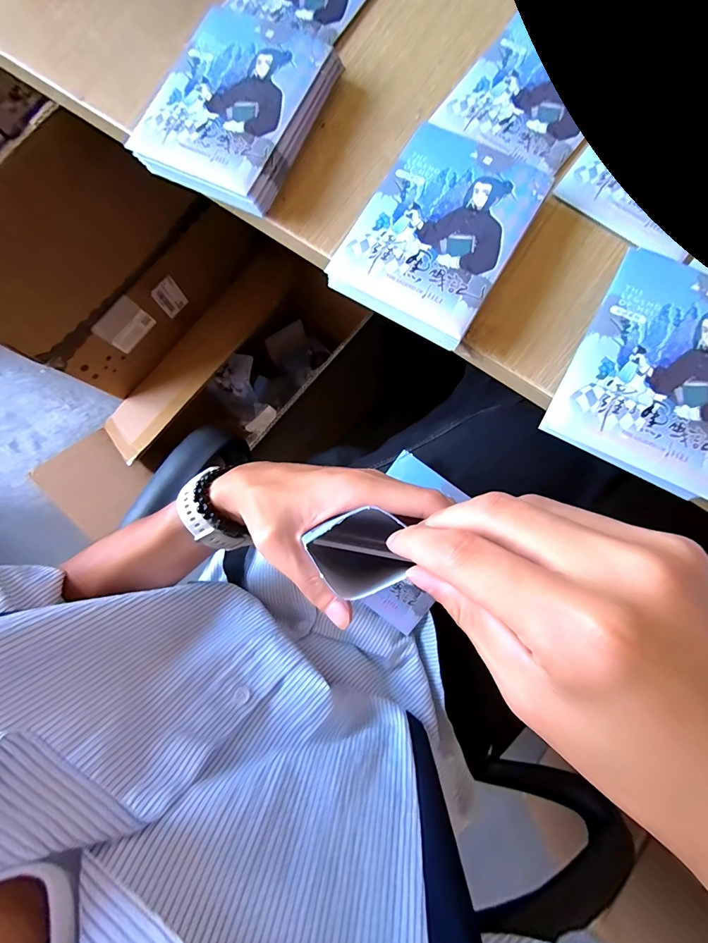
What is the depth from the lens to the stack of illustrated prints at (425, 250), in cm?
28.7
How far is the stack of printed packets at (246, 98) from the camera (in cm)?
31.2
